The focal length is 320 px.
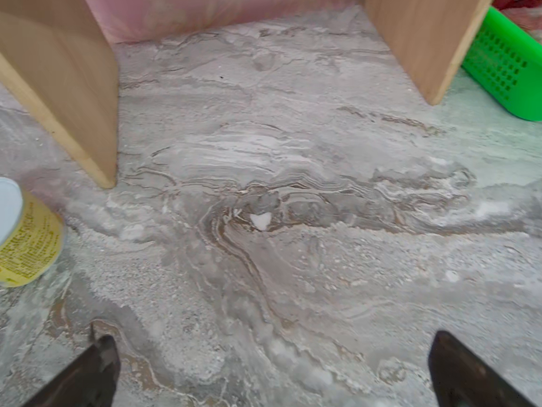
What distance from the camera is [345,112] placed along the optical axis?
1.231 ft

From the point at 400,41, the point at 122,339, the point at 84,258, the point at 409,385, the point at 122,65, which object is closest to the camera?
the point at 409,385

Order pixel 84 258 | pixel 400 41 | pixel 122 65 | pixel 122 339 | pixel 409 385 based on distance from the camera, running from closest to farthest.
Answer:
pixel 409 385, pixel 122 339, pixel 84 258, pixel 400 41, pixel 122 65

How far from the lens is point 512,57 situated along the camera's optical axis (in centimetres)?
30.9

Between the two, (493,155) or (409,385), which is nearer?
(409,385)

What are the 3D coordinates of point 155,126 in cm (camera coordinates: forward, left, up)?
(38.5, 14.1, 8.9)

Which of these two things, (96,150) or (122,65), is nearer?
(96,150)

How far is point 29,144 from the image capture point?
38.5 cm

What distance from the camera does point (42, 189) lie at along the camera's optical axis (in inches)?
13.94

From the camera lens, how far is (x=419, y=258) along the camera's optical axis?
0.961 feet

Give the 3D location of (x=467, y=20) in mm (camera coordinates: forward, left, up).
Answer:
(280, -184, 161)

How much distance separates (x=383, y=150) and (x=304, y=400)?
0.236m

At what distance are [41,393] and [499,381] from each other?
10.3 centimetres

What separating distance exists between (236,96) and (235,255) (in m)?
0.198

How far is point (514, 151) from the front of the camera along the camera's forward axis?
1.101ft

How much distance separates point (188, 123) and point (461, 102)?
332mm

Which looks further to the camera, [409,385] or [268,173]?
[268,173]

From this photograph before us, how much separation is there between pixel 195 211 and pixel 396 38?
0.327 meters

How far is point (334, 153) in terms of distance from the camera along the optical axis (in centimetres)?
34.9

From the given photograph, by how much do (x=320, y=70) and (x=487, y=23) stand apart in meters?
0.188

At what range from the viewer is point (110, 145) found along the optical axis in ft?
1.165

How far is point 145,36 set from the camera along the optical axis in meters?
0.476

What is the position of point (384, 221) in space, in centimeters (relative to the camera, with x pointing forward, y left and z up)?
(31.0, -11.0, -1.5)
